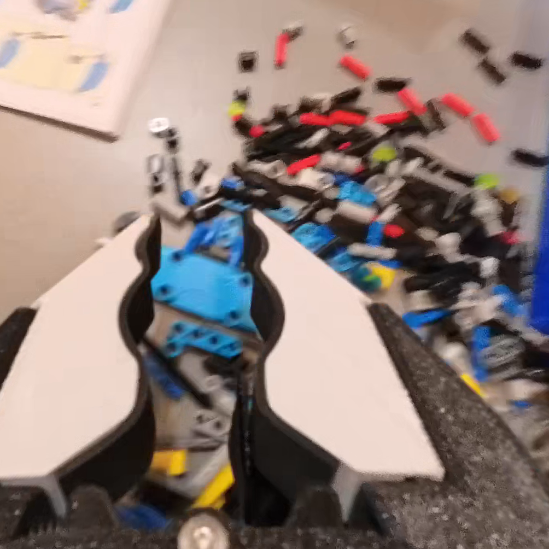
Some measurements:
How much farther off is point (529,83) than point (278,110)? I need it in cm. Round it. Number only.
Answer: 4
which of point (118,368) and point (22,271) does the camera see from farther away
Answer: point (22,271)
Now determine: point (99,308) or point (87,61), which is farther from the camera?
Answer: point (87,61)
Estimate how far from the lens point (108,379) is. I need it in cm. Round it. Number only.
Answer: 7
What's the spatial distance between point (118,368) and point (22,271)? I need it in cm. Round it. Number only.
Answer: 14
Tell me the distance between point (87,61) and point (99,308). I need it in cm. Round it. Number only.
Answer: 17
